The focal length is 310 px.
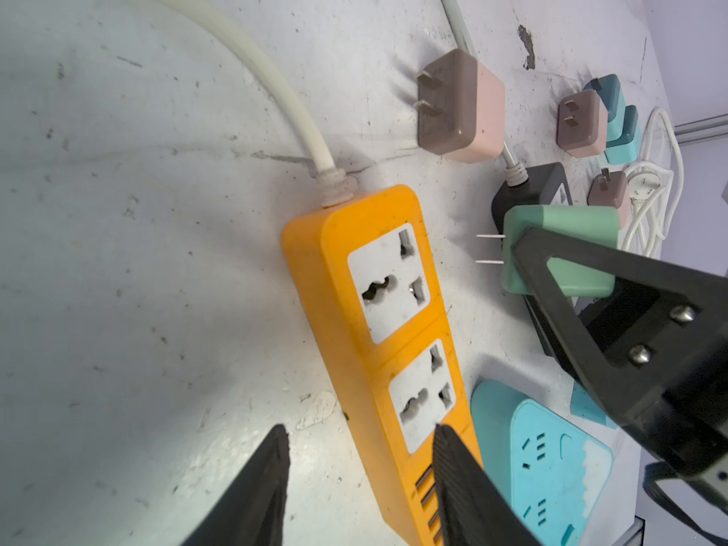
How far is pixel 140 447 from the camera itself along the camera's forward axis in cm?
9.7

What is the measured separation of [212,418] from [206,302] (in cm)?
3.9

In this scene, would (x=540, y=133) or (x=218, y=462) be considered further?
(x=540, y=133)

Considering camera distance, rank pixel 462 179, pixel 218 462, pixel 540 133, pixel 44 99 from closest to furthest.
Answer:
pixel 44 99 → pixel 218 462 → pixel 462 179 → pixel 540 133

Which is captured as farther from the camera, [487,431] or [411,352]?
[487,431]

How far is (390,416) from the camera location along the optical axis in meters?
0.12

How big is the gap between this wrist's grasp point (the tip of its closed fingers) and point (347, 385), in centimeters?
3.2

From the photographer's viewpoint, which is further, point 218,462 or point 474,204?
point 474,204

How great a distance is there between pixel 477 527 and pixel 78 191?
126 millimetres

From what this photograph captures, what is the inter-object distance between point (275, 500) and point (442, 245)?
14.1 centimetres

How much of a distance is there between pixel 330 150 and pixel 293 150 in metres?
0.02

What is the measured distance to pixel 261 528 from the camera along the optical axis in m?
0.07

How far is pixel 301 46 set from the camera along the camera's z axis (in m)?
0.12

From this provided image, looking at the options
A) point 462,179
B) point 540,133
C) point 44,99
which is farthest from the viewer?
point 540,133

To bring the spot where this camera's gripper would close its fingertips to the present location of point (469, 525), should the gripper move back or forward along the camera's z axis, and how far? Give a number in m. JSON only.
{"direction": "back", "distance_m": 0.027}

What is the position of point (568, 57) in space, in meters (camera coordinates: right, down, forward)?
(0.193, -0.190, 0.283)

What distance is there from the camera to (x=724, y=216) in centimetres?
58.5

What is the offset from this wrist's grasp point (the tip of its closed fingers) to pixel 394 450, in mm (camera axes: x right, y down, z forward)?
(12, 15, 26)

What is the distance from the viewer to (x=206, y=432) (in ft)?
0.36

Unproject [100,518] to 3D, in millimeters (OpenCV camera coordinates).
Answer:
(-78, 68, 92)

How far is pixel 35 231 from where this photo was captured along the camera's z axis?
3.19 inches

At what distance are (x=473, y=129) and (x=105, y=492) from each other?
7.52 inches

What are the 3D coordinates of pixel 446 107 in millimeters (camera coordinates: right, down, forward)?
(41, -76, 150)

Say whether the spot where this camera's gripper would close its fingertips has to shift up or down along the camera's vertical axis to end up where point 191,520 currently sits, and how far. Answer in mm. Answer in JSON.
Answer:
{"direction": "down", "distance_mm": 30}

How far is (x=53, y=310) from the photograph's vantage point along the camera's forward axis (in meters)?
0.08

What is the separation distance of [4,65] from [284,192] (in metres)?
0.08

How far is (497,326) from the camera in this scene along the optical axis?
0.22 m
